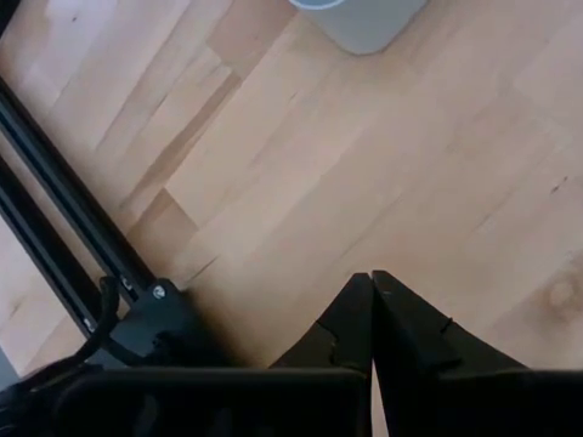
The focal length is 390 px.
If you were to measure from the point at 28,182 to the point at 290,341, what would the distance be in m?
0.294

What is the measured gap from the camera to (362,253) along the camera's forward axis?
0.257m

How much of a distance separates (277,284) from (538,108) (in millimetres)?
200

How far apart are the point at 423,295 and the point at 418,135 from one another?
10.1cm

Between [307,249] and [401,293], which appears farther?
[307,249]

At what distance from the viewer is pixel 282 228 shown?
282mm

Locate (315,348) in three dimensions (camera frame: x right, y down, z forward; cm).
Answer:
(0.4, 2.1, 6.3)

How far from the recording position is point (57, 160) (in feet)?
1.190

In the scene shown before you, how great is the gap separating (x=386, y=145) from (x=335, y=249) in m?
0.077

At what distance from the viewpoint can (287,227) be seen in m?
0.280

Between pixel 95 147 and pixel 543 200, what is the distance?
0.348 m

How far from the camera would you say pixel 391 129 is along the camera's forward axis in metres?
0.248

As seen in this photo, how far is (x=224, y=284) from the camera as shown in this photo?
11.96 inches

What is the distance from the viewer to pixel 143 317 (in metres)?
0.299

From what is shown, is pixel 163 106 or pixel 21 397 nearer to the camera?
pixel 21 397

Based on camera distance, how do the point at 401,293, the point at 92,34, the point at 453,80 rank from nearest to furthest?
the point at 401,293, the point at 453,80, the point at 92,34

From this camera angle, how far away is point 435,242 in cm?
23.8

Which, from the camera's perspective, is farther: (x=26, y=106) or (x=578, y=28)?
(x=26, y=106)

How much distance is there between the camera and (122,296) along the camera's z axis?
32.7cm

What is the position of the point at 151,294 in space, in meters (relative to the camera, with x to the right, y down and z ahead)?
(-0.103, 0.056, 0.298)

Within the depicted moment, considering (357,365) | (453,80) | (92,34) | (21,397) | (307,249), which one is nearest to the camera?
(357,365)

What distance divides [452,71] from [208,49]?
18.0 centimetres

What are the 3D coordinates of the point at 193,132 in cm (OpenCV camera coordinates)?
(-7.5, -6.6, 31.2)
